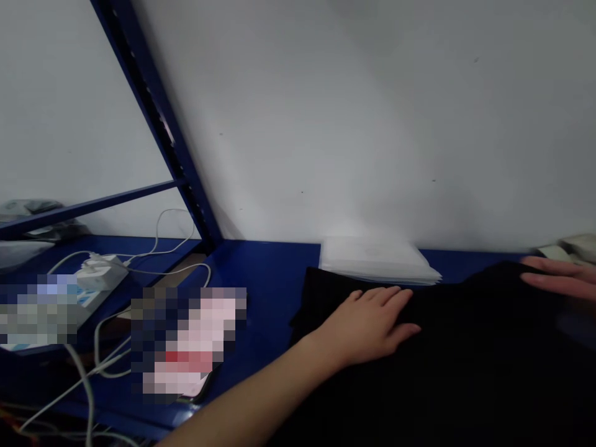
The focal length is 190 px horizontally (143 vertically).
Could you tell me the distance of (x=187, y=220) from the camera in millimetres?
532

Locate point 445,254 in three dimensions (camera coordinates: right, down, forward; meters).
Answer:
(0.299, 0.083, 0.413)

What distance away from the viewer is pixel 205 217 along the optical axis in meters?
0.47

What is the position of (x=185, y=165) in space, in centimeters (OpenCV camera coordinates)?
(-24.3, -16.7, 39.3)

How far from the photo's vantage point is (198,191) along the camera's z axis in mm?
435

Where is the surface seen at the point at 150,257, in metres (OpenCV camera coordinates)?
(-0.385, 0.118, 0.476)

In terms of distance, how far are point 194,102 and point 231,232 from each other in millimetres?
379

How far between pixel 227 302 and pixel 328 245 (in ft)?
0.83

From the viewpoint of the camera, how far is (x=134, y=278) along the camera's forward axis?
1.356 feet

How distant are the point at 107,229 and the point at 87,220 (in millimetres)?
70

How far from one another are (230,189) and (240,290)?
28.7cm

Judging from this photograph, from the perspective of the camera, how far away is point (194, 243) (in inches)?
20.03

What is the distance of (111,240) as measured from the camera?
0.64 metres

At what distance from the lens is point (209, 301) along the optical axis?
328mm

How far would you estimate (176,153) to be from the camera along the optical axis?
1.242 feet

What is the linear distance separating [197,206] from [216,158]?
15.8cm

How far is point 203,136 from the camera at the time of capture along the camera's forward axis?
0.36m

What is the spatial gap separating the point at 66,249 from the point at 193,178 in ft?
2.25
